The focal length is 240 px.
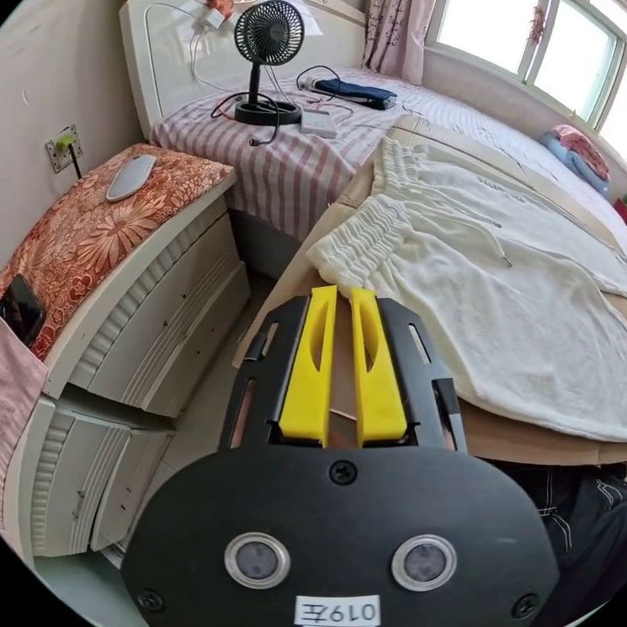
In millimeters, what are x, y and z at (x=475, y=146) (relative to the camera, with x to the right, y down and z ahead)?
(668, -688, 681)

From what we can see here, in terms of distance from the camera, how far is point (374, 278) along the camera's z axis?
0.925ft

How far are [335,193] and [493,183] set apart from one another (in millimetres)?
478

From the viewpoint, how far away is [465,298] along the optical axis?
27.4 cm

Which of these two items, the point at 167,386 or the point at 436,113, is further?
the point at 436,113

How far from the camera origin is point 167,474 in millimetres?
789

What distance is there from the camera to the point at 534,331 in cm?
27.0

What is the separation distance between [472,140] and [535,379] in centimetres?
106.8

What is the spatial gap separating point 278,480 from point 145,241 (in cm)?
52.1

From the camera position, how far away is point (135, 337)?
0.512m

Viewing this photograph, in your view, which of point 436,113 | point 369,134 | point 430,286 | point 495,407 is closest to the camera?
point 495,407

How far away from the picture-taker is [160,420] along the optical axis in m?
0.796

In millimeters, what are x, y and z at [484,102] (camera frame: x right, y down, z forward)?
(1825, -2258, 1460)

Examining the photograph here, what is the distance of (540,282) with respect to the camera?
31.5 cm

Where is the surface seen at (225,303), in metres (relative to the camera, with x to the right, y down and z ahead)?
(-0.334, -0.034, 0.876)

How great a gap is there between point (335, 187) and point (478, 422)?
0.533 metres

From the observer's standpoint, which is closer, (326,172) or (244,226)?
(326,172)

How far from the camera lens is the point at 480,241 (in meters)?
0.327

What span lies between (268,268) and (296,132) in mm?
578

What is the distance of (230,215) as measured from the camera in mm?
765

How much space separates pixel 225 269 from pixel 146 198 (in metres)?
0.397

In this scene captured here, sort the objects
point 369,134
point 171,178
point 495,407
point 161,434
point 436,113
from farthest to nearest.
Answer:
point 436,113 → point 161,434 → point 369,134 → point 171,178 → point 495,407

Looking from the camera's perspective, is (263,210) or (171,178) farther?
(263,210)
